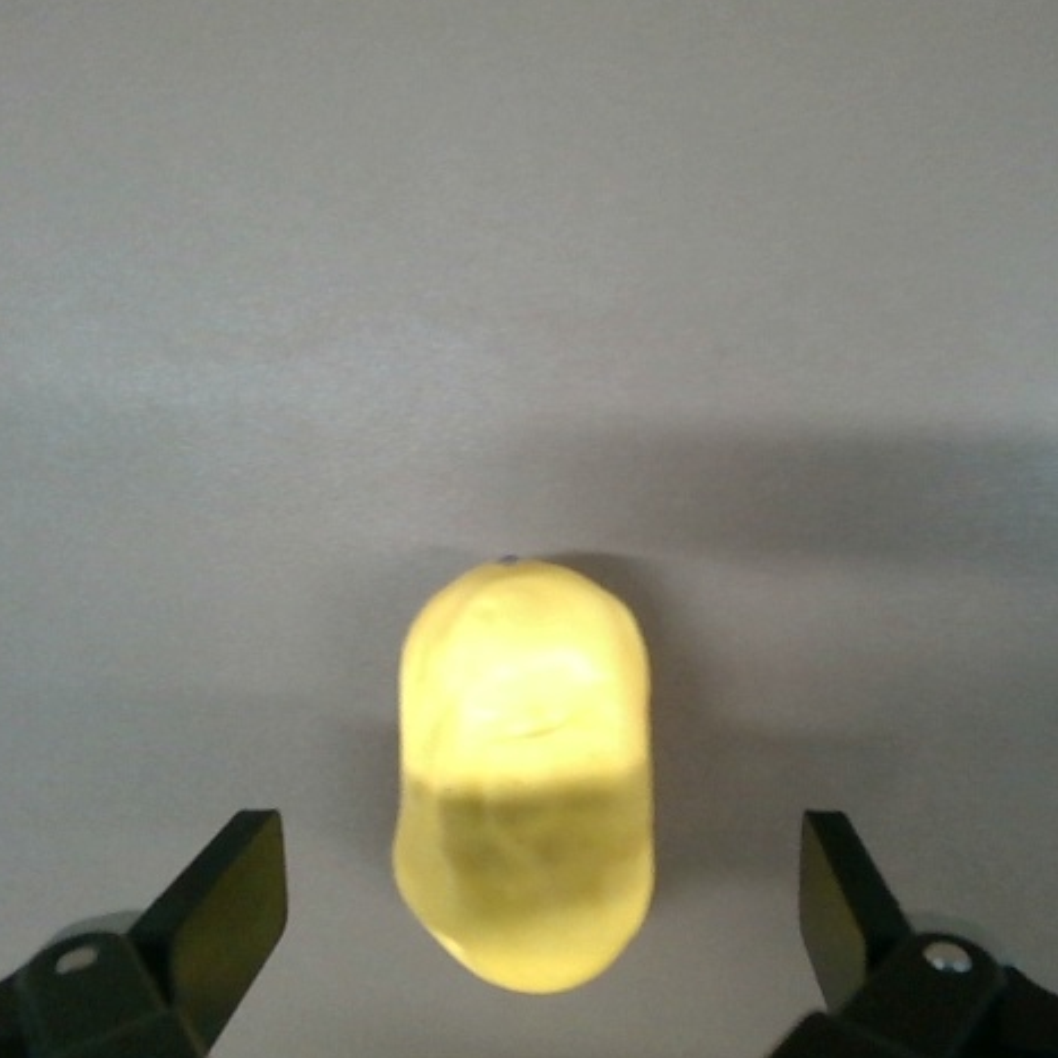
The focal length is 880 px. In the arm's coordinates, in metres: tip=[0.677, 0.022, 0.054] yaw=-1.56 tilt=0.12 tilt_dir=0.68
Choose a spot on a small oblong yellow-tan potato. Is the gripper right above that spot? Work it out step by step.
Small oblong yellow-tan potato: pixel (526, 769)
Going straight down, the gripper lands at: (543, 869)
Offset right in the picture ≈ 0.000 m
Offset up in the picture ≈ 0.024 m
Picture right, in the arm's axes = (cos(yaw), sin(yaw)) = (cos(-1.56), sin(-1.56)) = (0.011, -1.000)
Picture up, in the arm's axes = (-sin(yaw), cos(yaw)) = (1.000, 0.011)
Move = offset right × picture right + offset up × picture up = 0.000 × (0.011, -1.000) + 0.024 × (1.000, 0.011) = (0.024, 0.000) m
Target = tip + move = (0.677, 0.022) + (0.024, 0.000) = (0.701, 0.022) m
Length of the move = √(0.024² + 0.000²) = 0.024 m
Lined up (within 0.02 m)? 0.024 ≥ 0.02, so no
